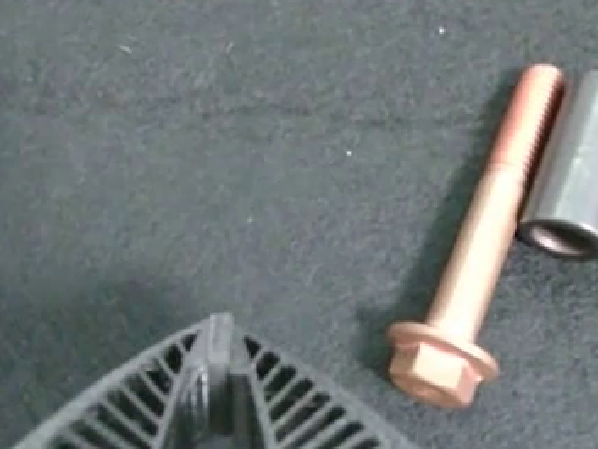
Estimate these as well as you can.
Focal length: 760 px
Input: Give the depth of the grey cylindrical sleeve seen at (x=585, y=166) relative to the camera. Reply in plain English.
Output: Roughly 0.145 m from the viewpoint.
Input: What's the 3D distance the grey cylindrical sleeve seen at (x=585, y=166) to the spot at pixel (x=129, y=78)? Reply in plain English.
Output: About 0.101 m, straight-line.
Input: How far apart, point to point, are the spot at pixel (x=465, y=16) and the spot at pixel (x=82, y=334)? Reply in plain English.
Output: Roughly 0.109 m in a straight line.
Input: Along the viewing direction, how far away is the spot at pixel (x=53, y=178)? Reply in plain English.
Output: I'd estimate 0.170 m.
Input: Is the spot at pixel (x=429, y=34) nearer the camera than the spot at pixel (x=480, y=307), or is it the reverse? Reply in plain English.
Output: The spot at pixel (x=480, y=307), it seems.
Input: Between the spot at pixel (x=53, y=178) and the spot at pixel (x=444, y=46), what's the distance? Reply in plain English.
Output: Approximately 0.092 m.
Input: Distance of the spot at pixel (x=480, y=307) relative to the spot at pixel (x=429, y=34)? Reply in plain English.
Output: They're about 0.067 m apart.
